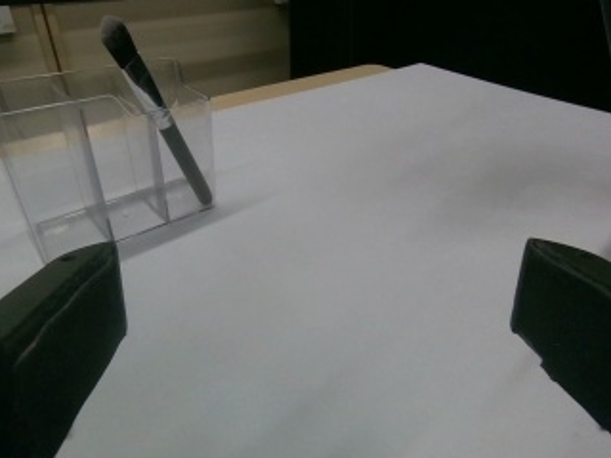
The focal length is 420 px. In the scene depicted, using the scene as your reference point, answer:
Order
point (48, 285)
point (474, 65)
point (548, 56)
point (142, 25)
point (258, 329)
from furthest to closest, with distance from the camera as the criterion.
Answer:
point (142, 25)
point (474, 65)
point (548, 56)
point (258, 329)
point (48, 285)

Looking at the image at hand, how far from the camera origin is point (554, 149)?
1.471 ft

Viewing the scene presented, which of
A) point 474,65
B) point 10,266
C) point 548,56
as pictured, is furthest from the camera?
point 474,65

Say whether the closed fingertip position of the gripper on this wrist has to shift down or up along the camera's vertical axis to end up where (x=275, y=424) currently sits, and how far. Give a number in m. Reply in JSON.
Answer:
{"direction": "down", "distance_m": 0.080}

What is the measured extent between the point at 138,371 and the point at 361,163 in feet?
0.91

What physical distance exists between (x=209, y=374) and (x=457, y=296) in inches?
6.11

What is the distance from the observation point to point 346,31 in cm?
148.1

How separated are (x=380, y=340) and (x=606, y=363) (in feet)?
0.55

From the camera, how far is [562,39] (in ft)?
3.09

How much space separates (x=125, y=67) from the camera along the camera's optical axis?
23.0cm

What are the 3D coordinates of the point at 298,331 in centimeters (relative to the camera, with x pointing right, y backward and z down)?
(-0.4, -22.8, 5.6)

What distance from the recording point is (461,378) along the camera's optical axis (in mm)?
212

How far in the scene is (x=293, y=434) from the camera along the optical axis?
0.18 metres

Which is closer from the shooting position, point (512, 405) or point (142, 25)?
point (512, 405)

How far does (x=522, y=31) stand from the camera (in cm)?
100.8

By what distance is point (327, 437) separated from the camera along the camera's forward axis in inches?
7.13

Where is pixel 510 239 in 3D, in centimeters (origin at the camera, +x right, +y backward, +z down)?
(15.0, -31.3, 0.8)

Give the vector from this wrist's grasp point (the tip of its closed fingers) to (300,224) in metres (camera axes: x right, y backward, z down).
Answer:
(-0.006, -0.197, -0.011)

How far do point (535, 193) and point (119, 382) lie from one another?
0.35 metres

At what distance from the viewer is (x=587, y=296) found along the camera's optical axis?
0.219 feet

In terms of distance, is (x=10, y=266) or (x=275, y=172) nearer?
(x=10, y=266)

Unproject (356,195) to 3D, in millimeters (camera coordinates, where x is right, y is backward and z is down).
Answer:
(42, -349, -28)

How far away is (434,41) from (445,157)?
0.97 m

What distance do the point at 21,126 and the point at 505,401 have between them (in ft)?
0.91

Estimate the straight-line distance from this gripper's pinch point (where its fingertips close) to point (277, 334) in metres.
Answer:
0.12

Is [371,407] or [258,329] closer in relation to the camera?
[371,407]

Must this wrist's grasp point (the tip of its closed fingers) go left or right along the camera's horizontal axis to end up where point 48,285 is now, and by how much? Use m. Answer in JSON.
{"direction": "left", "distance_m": 0.046}
